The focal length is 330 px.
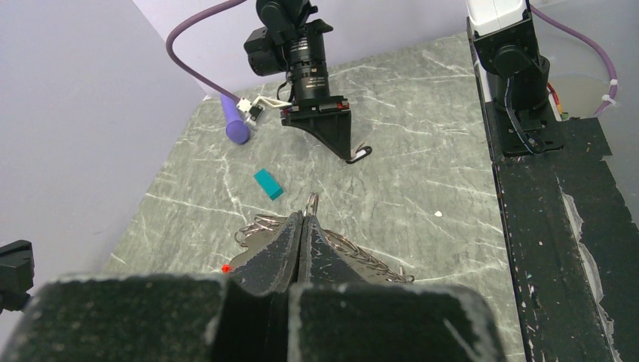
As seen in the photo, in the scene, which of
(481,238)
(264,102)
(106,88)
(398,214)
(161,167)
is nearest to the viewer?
(481,238)

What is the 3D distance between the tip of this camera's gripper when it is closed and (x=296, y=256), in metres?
0.054

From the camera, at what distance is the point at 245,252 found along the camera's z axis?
1.696ft

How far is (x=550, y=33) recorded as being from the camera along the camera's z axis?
0.547m

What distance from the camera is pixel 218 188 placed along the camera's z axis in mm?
649

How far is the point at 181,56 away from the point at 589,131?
894 mm

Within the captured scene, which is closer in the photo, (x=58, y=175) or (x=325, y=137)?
(x=325, y=137)

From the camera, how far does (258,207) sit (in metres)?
0.575

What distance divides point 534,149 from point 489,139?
0.071 meters

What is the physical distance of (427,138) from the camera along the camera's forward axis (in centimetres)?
51.8

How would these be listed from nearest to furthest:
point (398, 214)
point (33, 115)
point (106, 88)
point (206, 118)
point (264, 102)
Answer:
point (398, 214)
point (264, 102)
point (33, 115)
point (106, 88)
point (206, 118)

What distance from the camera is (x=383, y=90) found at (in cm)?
63.5

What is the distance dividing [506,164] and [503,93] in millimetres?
100

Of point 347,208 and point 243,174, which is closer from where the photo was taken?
point 347,208

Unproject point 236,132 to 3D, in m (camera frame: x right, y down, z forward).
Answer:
(-0.176, -0.108, 0.693)

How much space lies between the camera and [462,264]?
381 mm

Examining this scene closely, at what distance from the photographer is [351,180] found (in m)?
0.527

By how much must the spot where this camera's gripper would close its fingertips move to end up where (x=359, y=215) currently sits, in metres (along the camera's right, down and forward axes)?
(0.067, 0.030, 0.331)

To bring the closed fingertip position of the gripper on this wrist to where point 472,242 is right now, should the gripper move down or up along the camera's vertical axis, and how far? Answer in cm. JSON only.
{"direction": "down", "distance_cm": 5.4}

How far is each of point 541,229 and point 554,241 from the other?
1.8 cm

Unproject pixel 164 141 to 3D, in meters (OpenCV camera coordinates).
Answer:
(-0.387, -0.104, 0.814)

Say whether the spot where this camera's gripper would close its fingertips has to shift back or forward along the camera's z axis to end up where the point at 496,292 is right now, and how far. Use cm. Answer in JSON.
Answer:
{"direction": "forward", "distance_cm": 20.0}

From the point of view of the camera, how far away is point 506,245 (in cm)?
38.0

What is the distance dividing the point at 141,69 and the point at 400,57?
23.66 inches

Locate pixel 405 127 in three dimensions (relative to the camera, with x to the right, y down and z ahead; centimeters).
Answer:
(14.7, -9.3, 55.1)

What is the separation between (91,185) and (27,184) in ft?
0.341

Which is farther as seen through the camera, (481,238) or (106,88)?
(106,88)
